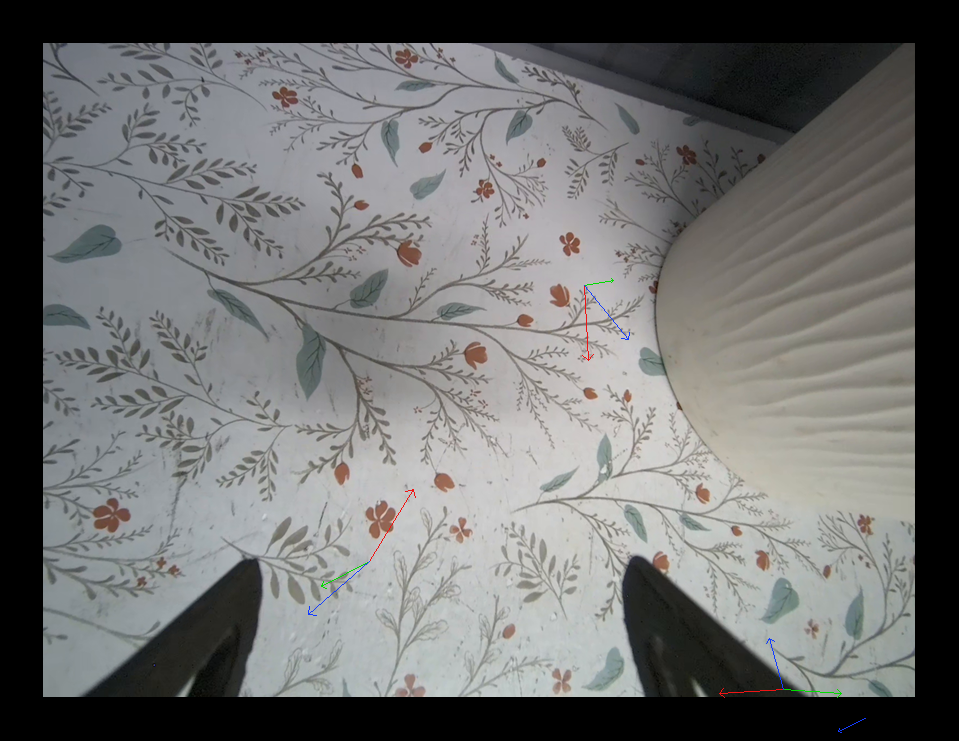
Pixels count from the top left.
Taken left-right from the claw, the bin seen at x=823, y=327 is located 6.8 inches to the right.
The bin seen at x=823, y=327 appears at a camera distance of 6.4 inches.
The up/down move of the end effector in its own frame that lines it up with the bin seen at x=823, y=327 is 1.2 inches up.
